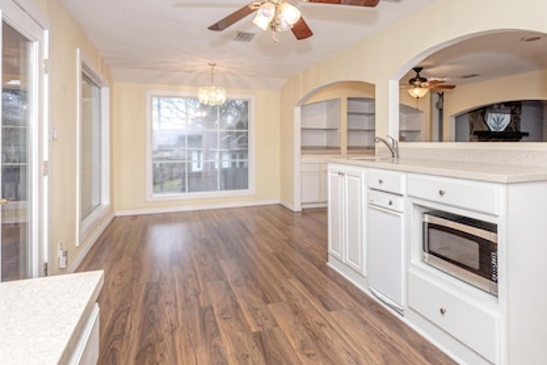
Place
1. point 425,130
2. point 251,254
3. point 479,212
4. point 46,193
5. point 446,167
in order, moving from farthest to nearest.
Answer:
point 425,130
point 251,254
point 46,193
point 446,167
point 479,212

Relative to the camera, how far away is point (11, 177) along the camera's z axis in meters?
2.08

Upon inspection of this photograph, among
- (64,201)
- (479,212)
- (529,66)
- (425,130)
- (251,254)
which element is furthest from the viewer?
(425,130)

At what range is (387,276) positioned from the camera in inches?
98.4

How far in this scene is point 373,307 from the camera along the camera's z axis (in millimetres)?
2559

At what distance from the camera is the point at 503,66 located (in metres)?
4.79

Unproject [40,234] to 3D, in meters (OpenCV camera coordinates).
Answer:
(-1.63, 0.35, 2.46)

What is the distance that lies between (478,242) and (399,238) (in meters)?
0.60

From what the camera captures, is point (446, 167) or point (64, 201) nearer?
point (446, 167)

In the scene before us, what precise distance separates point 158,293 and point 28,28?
2119mm

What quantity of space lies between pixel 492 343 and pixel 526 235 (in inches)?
22.1

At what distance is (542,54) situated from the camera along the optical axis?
13.5ft

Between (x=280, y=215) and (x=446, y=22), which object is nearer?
(x=446, y=22)

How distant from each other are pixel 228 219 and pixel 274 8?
3.87 metres

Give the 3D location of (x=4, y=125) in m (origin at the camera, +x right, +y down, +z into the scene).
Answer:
(-1.55, -0.34, 1.97)

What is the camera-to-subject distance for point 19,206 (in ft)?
7.25

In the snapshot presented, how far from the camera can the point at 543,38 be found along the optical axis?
3.53 meters

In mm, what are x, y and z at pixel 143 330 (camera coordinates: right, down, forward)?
(-837, 944, 2323)

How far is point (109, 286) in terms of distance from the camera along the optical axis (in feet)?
9.74

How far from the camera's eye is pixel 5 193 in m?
2.01

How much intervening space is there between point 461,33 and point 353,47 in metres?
1.57

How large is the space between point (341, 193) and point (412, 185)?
0.95 m

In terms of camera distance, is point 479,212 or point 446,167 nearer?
point 479,212
